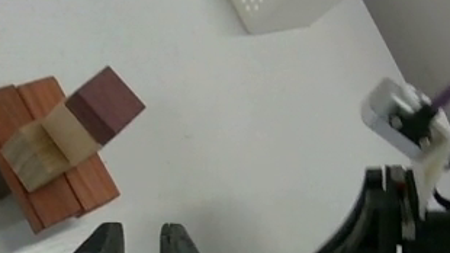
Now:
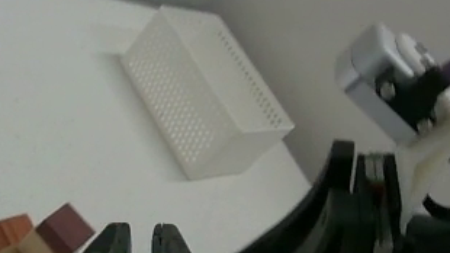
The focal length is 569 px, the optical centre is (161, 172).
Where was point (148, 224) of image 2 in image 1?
[201, 88]
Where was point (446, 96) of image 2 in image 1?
moved
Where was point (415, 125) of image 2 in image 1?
moved
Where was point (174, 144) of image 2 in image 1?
out of view
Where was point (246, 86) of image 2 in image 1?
out of view
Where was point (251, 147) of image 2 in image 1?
out of view
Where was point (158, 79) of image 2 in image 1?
out of view
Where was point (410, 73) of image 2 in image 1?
moved
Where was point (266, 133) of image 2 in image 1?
out of view
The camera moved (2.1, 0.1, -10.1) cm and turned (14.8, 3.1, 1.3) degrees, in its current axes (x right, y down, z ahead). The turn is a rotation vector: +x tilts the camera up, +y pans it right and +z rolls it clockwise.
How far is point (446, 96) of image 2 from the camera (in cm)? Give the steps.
Match in image 1: it moved, so can't triangulate
Depth ≈ 20.6 cm
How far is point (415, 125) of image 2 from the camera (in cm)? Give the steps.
Match in image 1: it moved, so can't triangulate
Depth ≈ 21.1 cm
